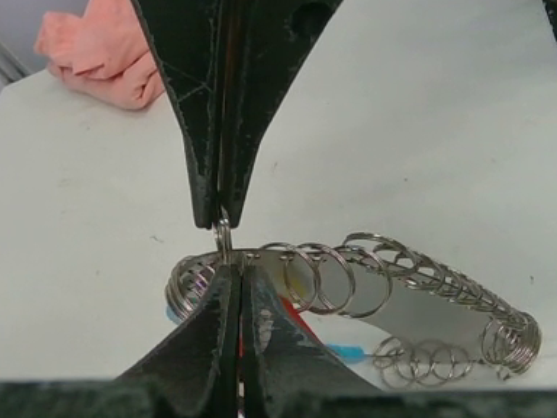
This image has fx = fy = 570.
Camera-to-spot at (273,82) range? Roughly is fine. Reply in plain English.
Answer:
The depth of the spot at (273,82) is 123mm.
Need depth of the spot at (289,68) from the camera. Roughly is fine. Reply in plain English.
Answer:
From where the picture was taken, the spot at (289,68) is about 121mm away.
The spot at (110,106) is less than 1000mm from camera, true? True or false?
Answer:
true
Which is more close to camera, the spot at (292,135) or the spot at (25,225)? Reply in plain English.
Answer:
Comparing the spot at (292,135) and the spot at (25,225), the smaller distance from the camera belongs to the spot at (292,135).
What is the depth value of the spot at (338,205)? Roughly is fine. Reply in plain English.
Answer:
The spot at (338,205) sits 384mm from the camera.
